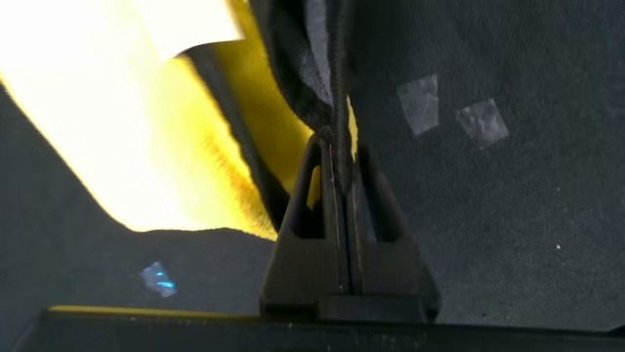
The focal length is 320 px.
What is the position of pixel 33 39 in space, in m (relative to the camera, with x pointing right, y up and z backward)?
(-0.137, 0.068, -0.157)

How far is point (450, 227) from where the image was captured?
190mm

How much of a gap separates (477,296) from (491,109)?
119mm

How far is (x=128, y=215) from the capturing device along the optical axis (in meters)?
0.184

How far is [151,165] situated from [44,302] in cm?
14.9

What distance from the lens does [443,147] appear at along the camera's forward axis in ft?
0.580

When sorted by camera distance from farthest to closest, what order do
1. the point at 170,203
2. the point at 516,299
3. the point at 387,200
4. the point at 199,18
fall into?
the point at 516,299, the point at 170,203, the point at 199,18, the point at 387,200

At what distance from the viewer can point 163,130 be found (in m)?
0.170

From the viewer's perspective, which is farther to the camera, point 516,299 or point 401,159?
point 516,299

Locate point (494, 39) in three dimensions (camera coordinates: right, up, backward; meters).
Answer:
(0.096, 0.069, -0.159)

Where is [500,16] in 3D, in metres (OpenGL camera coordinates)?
(0.097, 0.079, -0.156)

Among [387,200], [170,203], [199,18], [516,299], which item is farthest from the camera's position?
[516,299]

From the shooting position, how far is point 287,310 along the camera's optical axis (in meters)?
0.071

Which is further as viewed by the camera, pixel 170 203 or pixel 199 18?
pixel 170 203

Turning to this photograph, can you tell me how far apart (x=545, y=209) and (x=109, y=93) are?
0.831ft

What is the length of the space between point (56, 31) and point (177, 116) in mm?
70

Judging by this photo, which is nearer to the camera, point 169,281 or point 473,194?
point 473,194

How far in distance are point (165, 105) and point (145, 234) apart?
0.089 meters

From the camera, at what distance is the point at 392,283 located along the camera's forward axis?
0.076 m

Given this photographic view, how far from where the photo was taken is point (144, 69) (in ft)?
0.537

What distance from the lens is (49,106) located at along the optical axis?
168 millimetres

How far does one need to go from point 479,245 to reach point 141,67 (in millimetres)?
218

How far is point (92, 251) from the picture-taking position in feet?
0.688
